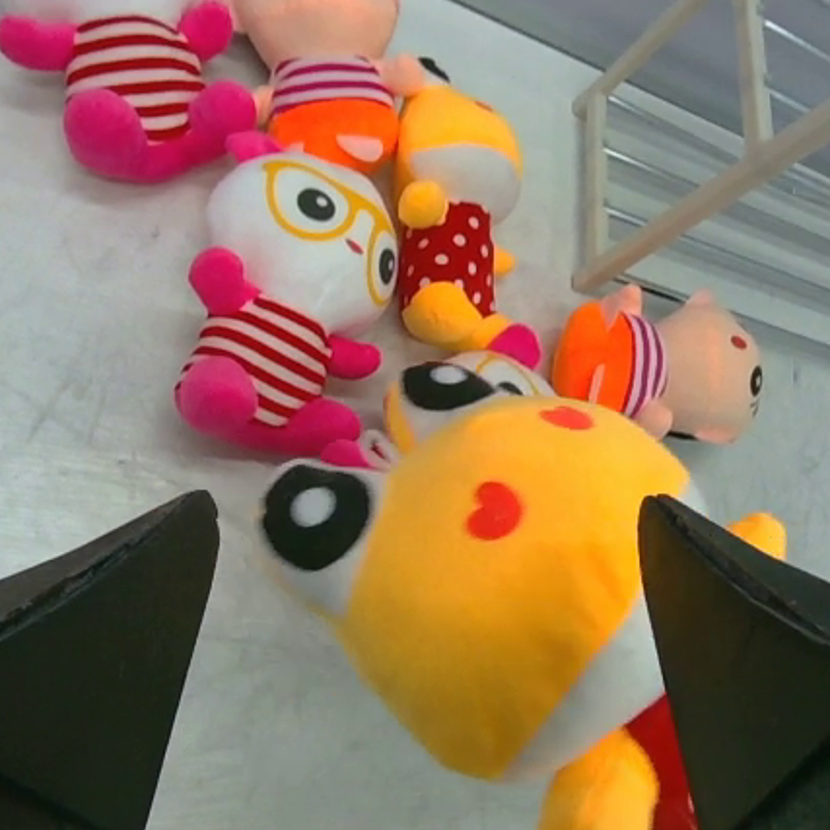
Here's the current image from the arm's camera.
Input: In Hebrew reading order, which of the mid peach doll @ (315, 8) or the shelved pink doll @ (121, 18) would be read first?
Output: the mid peach doll
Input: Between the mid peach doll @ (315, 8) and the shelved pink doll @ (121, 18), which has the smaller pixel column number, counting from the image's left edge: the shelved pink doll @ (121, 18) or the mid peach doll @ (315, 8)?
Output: the shelved pink doll
